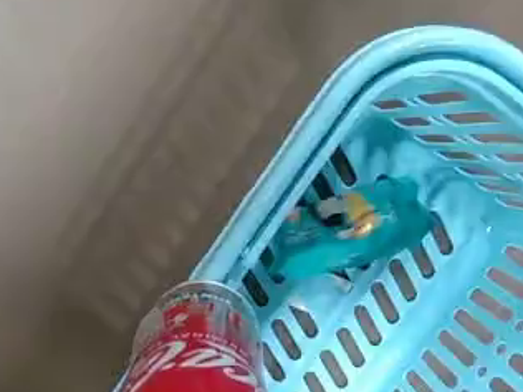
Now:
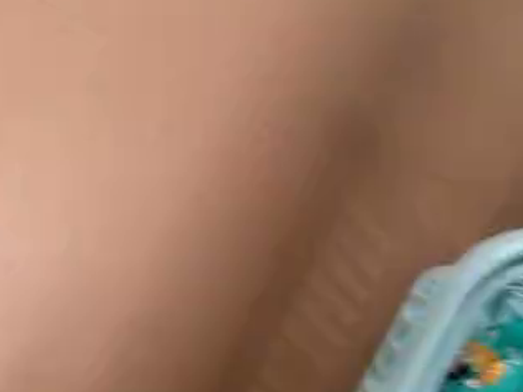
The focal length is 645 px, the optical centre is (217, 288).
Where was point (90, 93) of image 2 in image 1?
out of view
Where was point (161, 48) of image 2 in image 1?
out of view
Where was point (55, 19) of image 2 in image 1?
out of view
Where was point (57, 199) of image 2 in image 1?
out of view
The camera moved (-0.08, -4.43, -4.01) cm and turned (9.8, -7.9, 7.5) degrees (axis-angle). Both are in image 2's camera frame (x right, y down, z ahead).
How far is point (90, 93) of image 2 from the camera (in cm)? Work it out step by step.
Match in image 1: out of view, so can't triangulate
Estimated depth ≈ 48.1 cm
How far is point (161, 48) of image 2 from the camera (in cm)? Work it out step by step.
Match in image 1: out of view, so can't triangulate
Estimated depth ≈ 47.5 cm
